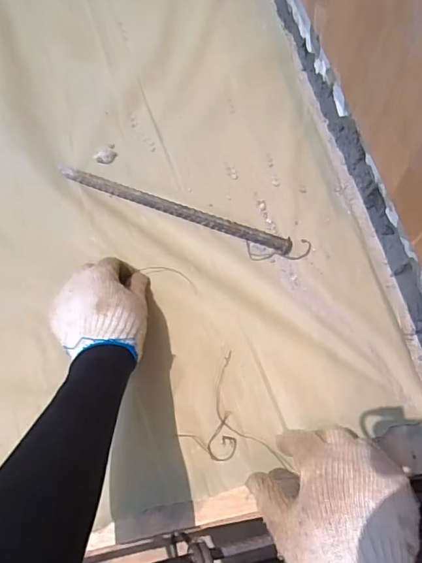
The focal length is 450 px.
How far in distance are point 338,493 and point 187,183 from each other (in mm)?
442

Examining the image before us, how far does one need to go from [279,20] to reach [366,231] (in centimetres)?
40.3

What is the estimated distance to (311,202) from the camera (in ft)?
2.014

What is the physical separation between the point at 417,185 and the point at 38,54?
0.641 meters

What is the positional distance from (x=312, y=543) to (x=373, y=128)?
0.349m

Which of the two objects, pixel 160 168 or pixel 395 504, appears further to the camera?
pixel 160 168

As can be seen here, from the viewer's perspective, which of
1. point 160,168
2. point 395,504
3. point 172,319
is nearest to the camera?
point 395,504

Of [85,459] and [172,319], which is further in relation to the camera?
[172,319]

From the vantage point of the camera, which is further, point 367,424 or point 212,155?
point 212,155

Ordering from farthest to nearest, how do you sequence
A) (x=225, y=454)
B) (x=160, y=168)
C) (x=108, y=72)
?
(x=108, y=72) > (x=160, y=168) > (x=225, y=454)

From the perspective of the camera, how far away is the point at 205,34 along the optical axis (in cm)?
74.2

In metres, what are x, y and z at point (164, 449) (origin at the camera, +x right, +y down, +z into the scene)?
(-0.050, 0.182, 0.491)

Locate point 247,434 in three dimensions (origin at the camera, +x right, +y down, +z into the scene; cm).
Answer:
(4.0, 16.7, 49.5)

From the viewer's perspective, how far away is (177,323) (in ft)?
1.812

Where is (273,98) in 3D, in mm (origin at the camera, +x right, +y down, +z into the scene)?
(93, -274, 676)

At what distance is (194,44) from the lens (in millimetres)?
734

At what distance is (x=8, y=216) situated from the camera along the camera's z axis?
606mm

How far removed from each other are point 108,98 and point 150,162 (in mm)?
137

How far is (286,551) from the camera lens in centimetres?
33.8

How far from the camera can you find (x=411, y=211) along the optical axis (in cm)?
38.5

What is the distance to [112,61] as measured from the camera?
72.3 cm

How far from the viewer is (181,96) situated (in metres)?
0.687

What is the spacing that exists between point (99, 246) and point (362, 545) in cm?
44.5
